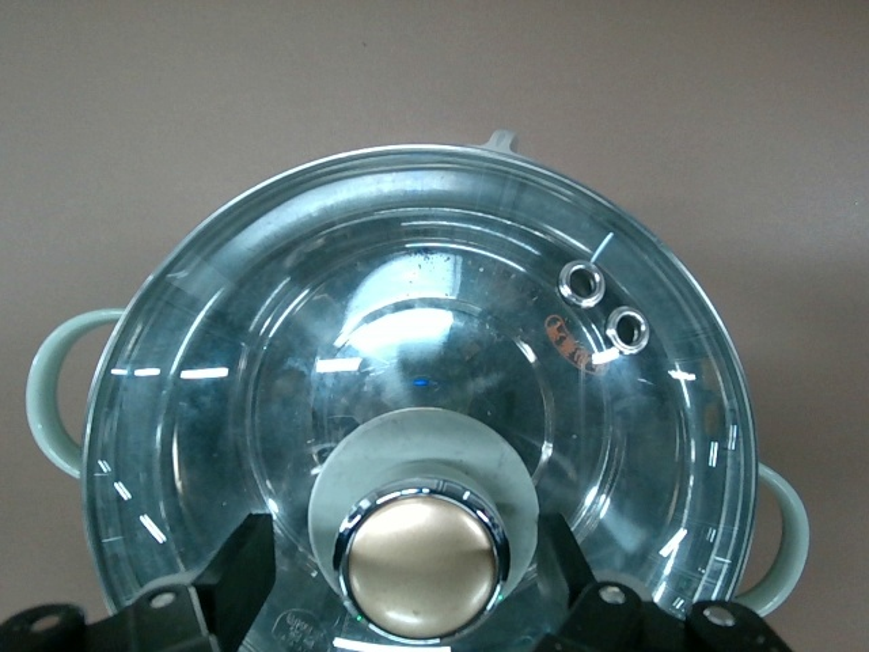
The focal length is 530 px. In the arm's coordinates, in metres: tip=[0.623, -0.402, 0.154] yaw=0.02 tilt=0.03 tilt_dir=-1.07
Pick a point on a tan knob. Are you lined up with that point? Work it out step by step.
Tan knob: pixel (417, 565)
Spot straight below the gripper: (405, 530)
Offset right in the picture ≈ 0.005 m
Offset up in the picture ≈ 0.009 m (as if seen from straight overhead; perspective puts the point's pixel below the landing spot)
Picture right, in the arm's axes = (cos(yaw), sin(yaw)) = (cos(0.02), sin(0.02)) = (1.000, 0.020)
Picture up, in the arm's axes = (-sin(yaw), cos(yaw)) = (-0.020, 1.000)
Move = offset right * picture right + offset up * picture up = 0.005 * (1.000, 0.020) + 0.009 * (-0.020, 1.000) = (0.005, 0.009) m
Goal = tip + move = (0.623, -0.402) + (0.005, 0.009) = (0.628, -0.393) m
Distance to move = sqrt(0.005^2 + 0.009^2) = 0.010 m
Lined up (within 0.02 m)? 0.010 < 0.02, so yes
